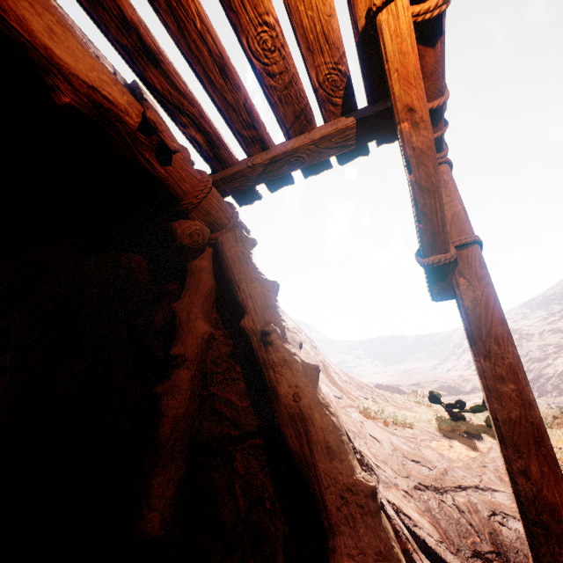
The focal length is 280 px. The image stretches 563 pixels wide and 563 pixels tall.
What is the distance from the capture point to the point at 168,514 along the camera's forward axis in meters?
2.12

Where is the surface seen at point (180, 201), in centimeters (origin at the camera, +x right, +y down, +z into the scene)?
(-102, -81, 285)

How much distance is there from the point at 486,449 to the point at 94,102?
17.9 ft

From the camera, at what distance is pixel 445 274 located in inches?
86.2

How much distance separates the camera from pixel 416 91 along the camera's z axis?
1.83m

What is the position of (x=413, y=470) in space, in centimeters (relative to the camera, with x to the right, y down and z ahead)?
(139, 199, 297)

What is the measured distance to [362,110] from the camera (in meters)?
2.57

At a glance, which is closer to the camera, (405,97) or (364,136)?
(405,97)

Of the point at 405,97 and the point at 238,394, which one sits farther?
the point at 238,394

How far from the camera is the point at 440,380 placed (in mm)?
59125

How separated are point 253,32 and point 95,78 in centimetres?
120

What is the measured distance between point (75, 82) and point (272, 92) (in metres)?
1.48

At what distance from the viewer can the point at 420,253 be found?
2309 millimetres

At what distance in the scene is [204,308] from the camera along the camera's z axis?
307cm

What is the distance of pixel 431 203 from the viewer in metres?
2.04

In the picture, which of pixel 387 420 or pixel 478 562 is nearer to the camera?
pixel 478 562

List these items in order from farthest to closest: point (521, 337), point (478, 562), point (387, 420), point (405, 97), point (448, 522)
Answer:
point (521, 337) → point (387, 420) → point (448, 522) → point (478, 562) → point (405, 97)

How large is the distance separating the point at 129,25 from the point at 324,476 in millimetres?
3394

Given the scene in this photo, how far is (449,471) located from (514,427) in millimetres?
1776

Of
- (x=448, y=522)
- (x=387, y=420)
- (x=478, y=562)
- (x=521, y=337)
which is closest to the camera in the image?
(x=478, y=562)

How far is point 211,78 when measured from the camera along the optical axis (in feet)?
7.84

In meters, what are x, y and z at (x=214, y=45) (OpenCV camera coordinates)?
(-0.52, -1.84, 2.19)

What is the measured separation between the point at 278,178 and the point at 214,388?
2.37 m
